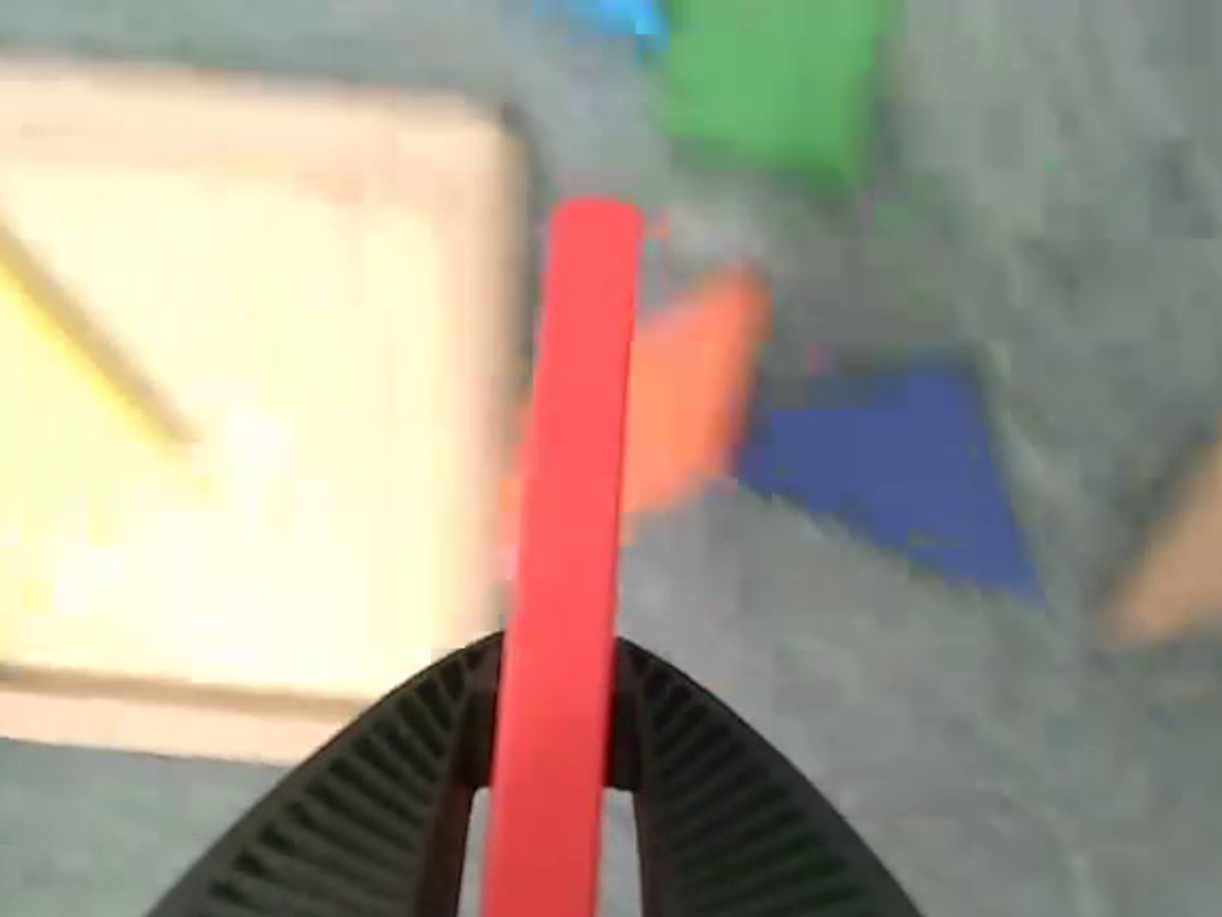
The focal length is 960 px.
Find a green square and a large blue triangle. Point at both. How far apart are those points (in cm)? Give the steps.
Green square: at (768, 79), depth ≈ 16.2 cm
Large blue triangle: at (888, 453), depth ≈ 18.0 cm
Offset across the image ≈ 6.7 cm
Depth offset = 18.0 − 16.2 = 1.8 cm
Straight-line distance = √(offset across the image² + depth offset²) = √(6.7² + 1.8²) = 6.9 cm
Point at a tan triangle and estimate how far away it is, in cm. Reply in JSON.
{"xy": [1206, 574], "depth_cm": 18.3}
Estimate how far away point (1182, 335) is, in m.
0.181
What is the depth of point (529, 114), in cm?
17.1
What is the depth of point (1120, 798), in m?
0.202
